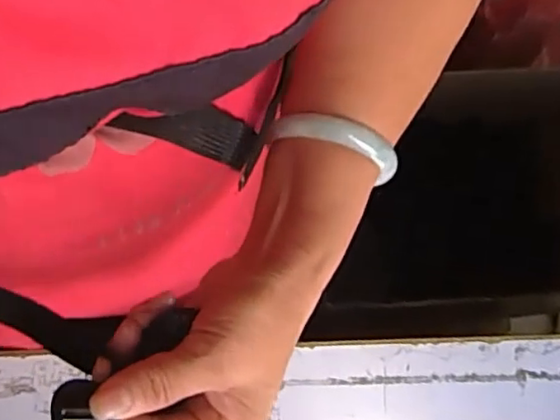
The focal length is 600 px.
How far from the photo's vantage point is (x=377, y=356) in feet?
1.781

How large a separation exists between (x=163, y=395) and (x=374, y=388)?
31.9 cm

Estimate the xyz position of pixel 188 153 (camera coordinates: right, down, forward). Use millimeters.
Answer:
(-47, -27, 295)

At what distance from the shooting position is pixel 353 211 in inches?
12.44

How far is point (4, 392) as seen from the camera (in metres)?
0.470

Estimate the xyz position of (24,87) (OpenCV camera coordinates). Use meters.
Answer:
(-0.079, -0.038, 0.175)

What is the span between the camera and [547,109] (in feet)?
3.666

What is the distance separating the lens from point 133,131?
0.263 meters

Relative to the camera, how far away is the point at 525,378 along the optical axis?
56.5 centimetres

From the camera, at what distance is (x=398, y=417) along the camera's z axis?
0.534 metres

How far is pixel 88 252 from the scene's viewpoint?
12.43 inches

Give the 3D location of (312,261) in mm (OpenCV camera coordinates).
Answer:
(13, 26, 295)

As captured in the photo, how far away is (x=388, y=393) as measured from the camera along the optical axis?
0.538 meters

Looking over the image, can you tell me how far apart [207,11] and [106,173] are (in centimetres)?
10.2
